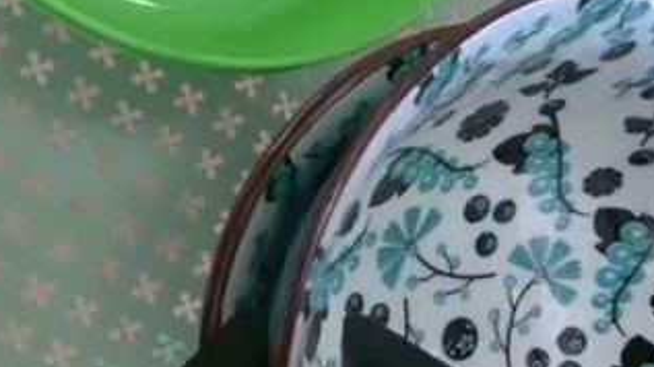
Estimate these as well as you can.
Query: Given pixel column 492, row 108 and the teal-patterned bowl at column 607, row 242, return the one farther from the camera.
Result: the teal-patterned bowl at column 607, row 242
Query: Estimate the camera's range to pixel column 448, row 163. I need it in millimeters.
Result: around 139 mm
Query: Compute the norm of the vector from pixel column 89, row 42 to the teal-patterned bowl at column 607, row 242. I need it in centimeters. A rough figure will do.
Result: around 13 cm
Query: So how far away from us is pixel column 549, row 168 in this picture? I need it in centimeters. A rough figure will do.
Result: around 15 cm
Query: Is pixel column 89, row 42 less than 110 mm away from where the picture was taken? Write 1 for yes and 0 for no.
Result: 0
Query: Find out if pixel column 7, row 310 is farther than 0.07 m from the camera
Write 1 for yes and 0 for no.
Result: 1
